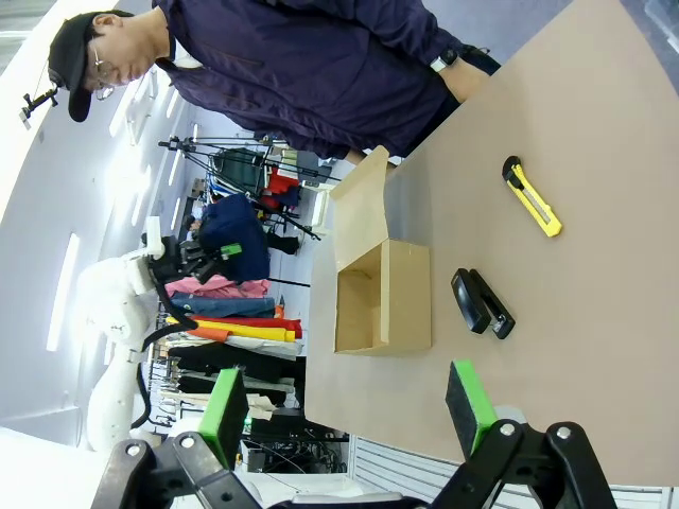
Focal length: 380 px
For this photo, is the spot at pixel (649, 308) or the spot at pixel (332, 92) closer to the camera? Looks like the spot at pixel (649, 308).
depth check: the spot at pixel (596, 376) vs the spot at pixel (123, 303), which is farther It would be the spot at pixel (123, 303).
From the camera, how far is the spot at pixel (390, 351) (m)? Approximately 0.690 metres.
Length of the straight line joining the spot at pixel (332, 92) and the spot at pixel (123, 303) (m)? I'd say 0.563 metres.
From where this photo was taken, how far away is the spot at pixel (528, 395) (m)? That's 0.422 metres.
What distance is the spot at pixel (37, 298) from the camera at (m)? Its depth is about 2.481 metres.
